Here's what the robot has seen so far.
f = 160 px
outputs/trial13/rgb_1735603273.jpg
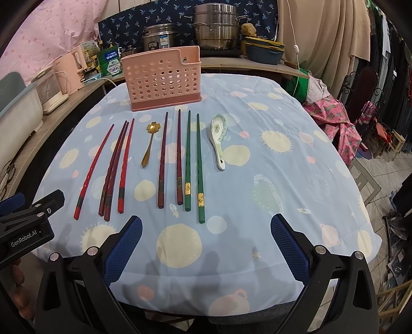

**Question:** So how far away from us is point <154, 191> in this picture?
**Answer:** 21.3 centimetres

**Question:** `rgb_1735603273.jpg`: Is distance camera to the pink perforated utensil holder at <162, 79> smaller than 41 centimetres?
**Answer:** yes

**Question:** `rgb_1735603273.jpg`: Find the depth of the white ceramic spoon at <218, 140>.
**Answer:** 27.6 centimetres

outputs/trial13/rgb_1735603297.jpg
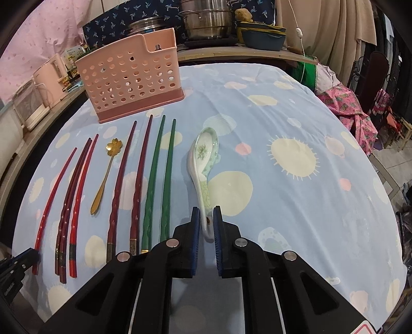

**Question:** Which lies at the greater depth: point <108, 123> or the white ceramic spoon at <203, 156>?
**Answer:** point <108, 123>

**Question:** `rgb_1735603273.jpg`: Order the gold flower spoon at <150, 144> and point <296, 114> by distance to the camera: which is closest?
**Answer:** the gold flower spoon at <150, 144>

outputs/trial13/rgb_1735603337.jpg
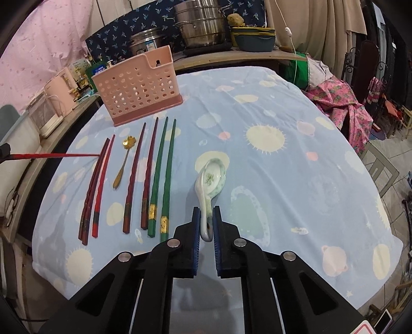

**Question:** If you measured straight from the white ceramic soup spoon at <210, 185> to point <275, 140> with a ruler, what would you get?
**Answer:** 13.2 centimetres

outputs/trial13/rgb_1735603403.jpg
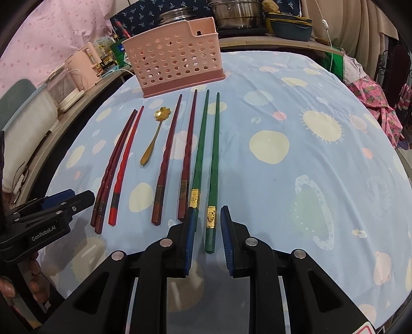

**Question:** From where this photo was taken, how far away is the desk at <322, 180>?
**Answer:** 12.8 centimetres

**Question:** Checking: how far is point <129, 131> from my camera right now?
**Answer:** 24.6 centimetres

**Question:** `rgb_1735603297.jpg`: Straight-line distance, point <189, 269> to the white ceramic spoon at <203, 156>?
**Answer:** 12.2 centimetres

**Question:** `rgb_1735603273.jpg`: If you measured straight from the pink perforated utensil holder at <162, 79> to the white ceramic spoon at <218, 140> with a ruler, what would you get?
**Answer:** 20.4 centimetres

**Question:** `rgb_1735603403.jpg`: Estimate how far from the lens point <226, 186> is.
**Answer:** 14.9 centimetres

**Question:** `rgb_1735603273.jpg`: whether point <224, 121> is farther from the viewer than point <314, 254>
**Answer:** yes

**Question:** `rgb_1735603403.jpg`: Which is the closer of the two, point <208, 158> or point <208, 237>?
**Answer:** point <208, 237>

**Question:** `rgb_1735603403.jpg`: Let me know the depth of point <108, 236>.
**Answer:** 14.0 centimetres

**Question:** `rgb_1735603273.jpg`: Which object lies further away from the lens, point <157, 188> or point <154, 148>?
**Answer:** point <154, 148>

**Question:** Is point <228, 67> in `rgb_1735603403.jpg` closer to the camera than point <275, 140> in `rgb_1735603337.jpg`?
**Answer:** no

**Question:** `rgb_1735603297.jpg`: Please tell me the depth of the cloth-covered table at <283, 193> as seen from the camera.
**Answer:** 14.3 centimetres

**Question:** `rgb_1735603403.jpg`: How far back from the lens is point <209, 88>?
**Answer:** 27.0 centimetres

